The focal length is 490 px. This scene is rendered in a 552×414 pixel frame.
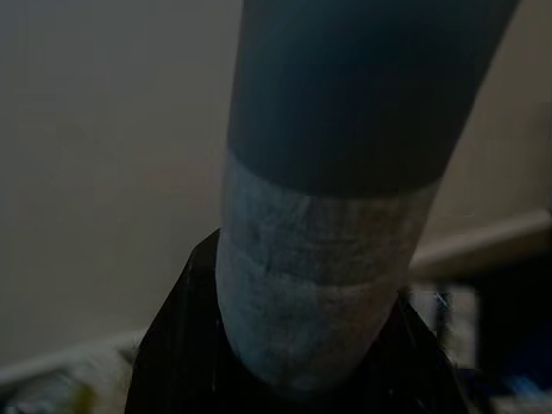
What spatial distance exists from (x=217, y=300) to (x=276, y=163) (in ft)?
0.089

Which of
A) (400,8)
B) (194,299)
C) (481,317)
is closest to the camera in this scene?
(400,8)

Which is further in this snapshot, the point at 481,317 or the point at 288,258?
the point at 481,317

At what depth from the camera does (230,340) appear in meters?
0.066

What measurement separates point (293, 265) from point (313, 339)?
1.1cm

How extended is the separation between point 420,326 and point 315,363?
0.022 metres

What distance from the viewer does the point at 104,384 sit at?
724 millimetres

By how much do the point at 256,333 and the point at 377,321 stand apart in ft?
0.051

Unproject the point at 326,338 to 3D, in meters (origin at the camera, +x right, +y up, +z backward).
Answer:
(0.006, -0.016, -0.060)

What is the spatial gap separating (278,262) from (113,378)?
76.4cm

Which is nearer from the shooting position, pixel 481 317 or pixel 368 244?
pixel 368 244

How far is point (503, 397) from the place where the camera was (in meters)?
0.671

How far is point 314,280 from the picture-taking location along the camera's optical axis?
2.18 inches

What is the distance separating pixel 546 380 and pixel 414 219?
0.752m

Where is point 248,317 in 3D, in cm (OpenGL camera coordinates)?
(-0.4, -1.4, -6.1)

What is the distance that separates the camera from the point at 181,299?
7.2 centimetres

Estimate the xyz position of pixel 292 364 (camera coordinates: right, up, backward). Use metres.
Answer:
(0.002, -0.020, -0.063)

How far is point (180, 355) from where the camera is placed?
2.52 inches

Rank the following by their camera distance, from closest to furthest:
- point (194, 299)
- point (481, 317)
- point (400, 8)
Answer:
point (400, 8) → point (194, 299) → point (481, 317)

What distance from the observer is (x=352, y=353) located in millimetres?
64

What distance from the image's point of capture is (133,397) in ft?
0.207

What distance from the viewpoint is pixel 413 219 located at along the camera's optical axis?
0.056 meters

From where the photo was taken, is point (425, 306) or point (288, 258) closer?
point (288, 258)
